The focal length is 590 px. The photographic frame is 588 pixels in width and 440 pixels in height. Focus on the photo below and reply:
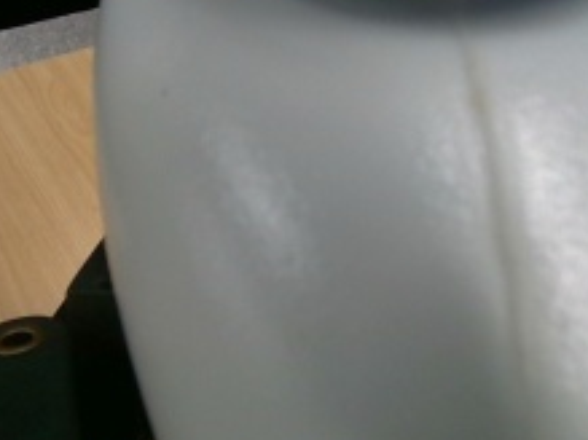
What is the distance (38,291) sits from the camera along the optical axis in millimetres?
376

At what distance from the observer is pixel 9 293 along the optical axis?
37.3cm

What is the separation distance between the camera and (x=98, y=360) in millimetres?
79

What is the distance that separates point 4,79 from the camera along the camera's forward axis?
0.494 meters

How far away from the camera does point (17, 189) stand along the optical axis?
0.424 meters

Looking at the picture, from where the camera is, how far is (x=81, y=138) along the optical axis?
46.4 centimetres

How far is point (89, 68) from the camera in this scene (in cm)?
51.8

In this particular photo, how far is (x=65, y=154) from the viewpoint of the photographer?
1.482 ft

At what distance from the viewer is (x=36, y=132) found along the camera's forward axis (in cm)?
46.1
